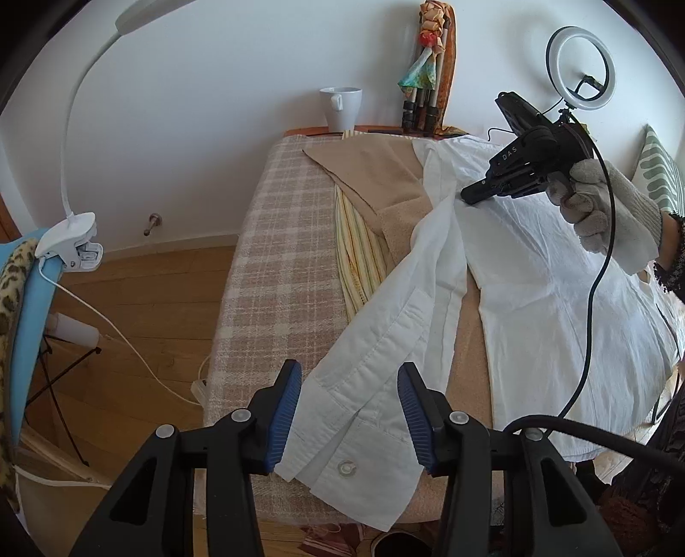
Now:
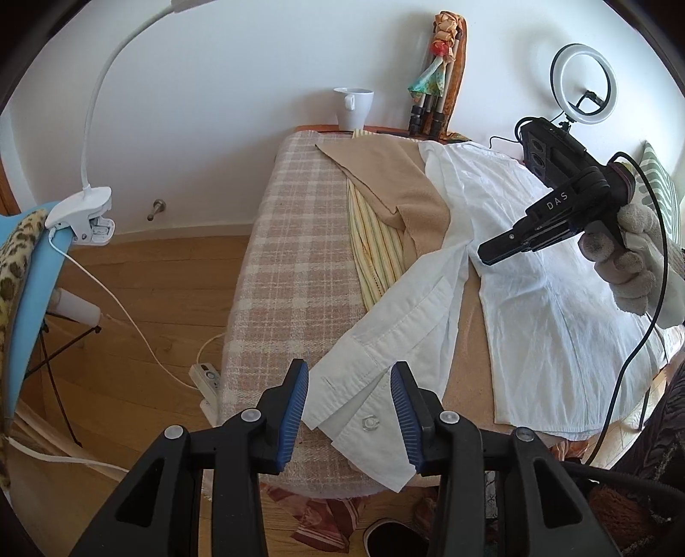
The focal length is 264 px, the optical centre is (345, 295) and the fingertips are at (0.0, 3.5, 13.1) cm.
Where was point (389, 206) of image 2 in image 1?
[378, 212]
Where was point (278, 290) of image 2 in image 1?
[259, 315]
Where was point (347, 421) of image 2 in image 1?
[323, 467]
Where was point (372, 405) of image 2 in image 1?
[347, 451]
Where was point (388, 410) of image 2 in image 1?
[364, 453]
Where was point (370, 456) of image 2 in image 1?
[350, 501]
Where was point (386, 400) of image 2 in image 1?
[360, 444]
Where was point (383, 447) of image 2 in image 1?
[364, 491]
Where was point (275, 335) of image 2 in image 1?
[256, 365]
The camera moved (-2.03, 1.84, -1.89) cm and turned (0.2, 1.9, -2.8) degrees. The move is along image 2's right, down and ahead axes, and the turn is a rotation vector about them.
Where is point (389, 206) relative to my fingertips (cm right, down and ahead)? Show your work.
In image 1: (378, 212)
Lens distortion: small
With the camera's turn undone = (378, 212) rotated by (-0.2, -1.9, 2.8) degrees = (373, 215)
Disparity in x = 373 - 389 = -16 px
Pixels from centre = 373 - 345 = 28 px
Depth = (focal length * move right - pixels from centre * move ahead) / disparity = (264 * (-2.03) - 28 * (-1.89)) / (-16) = (-535.92 - (-52.92)) / (-16) = -483 / (-16) = 30.2 cm
Right of the camera ~ 5.3 cm
Down from the camera ~ -10.7 cm
From the fingertips = (right, down, depth) - fingertips = (5.3, -10.7, 30.2) - (0.0, 3.5, 13.1) = (5.3, -14.2, 17.1) cm
Would closing now pinch that exact spot? no
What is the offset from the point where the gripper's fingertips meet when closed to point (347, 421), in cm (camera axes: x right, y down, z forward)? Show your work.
In image 1: (323, 467)
Lens distortion: too large to triangulate
Estimated depth ~ 15.7 cm
Right of the camera ~ 0.1 cm
Down from the camera ~ 8.1 cm
From the fingertips = (right, down, depth) - fingertips = (0.1, 8.1, 15.7) - (0.0, 3.5, 13.1) = (0.1, 4.6, 2.6) cm
Would closing now pinch that exact spot? no
